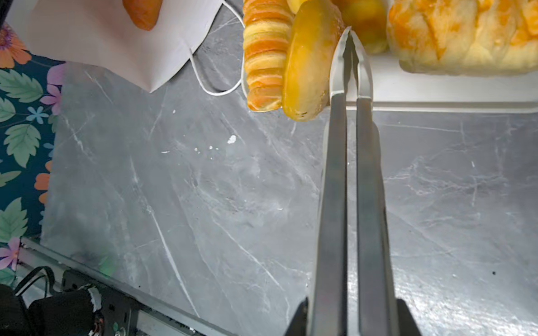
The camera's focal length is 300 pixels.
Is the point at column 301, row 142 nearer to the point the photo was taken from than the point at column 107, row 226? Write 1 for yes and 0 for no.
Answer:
1
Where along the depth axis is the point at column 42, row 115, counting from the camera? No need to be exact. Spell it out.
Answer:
seven hundred fifty-nine millimetres
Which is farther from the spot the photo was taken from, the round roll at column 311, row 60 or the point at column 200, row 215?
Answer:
the point at column 200, row 215
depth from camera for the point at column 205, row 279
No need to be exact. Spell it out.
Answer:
three hundred eighty-five millimetres
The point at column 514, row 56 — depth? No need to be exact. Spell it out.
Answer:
one hundred forty-five millimetres
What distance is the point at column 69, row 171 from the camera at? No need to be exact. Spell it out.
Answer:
six hundred forty-six millimetres
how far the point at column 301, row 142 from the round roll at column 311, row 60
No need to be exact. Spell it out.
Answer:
one hundred twenty-five millimetres
